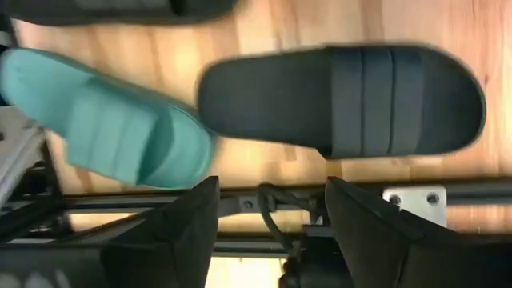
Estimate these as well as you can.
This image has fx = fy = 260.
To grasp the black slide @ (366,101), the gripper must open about 8.2 centimeters.
